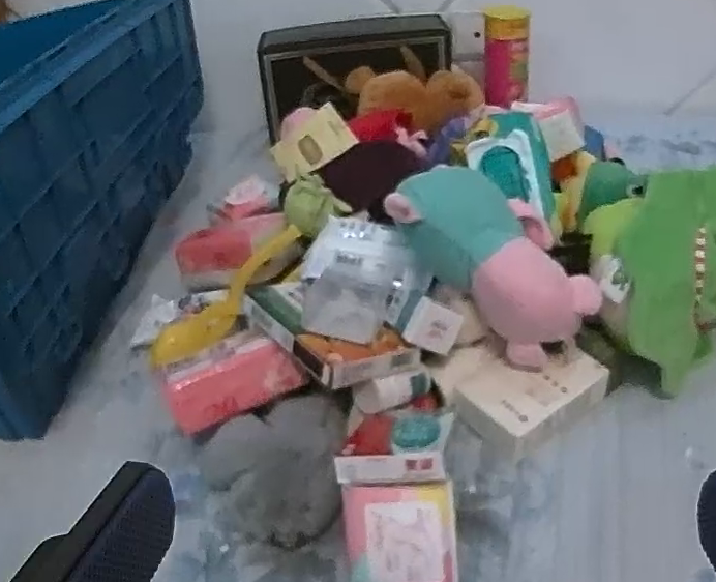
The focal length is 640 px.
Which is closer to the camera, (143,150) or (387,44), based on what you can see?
(143,150)

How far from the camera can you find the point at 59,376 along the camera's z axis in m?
0.571

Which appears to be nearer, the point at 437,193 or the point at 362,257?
the point at 437,193

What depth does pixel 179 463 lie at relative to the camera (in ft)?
1.712

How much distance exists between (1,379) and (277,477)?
26.0 centimetres

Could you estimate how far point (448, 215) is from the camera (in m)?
0.481

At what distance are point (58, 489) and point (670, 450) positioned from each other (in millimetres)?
527

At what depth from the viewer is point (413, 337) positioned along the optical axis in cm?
48.0

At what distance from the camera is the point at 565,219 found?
1.998 ft

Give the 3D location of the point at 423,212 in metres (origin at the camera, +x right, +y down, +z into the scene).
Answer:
(0.049, -0.059, 0.481)

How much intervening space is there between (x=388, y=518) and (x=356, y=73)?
65.9cm

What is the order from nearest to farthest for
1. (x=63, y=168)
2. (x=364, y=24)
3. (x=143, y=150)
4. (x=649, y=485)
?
(x=649, y=485) < (x=63, y=168) < (x=143, y=150) < (x=364, y=24)

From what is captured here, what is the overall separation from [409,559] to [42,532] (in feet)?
1.051

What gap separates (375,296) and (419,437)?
15.2 cm

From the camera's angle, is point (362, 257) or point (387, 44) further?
point (387, 44)

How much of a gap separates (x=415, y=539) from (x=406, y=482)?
0.122 feet

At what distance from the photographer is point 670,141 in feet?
2.953

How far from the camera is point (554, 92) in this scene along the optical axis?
3.319 feet

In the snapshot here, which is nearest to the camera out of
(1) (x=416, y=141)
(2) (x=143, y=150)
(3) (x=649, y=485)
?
(3) (x=649, y=485)

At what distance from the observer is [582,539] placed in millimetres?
417

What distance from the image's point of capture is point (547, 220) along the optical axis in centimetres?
52.3

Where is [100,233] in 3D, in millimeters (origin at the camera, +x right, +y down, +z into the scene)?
(-251, -54, 584)

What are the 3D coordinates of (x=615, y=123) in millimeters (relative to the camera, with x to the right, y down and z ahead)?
(417, -276, 963)
